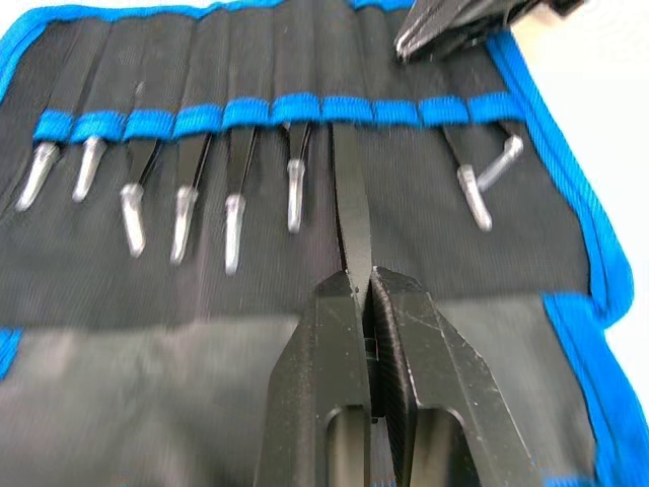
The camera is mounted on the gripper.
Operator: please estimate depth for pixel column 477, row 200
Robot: about 13 centimetres
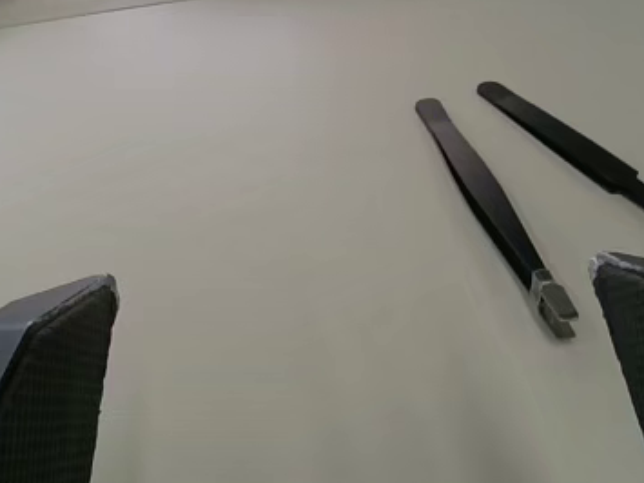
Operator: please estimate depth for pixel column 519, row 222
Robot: about 20 centimetres
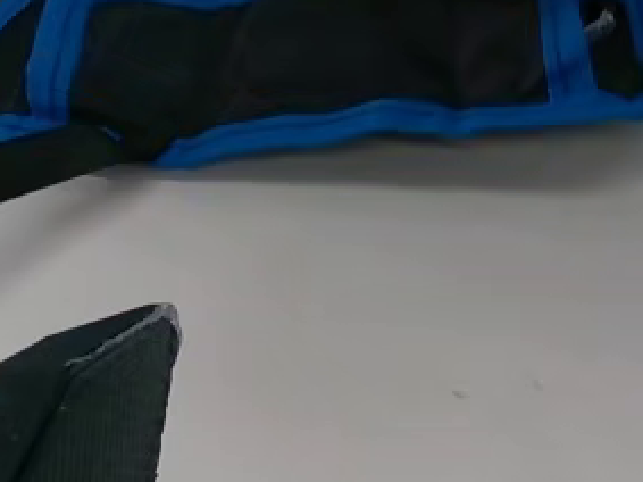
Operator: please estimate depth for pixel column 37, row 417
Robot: about 7 centimetres
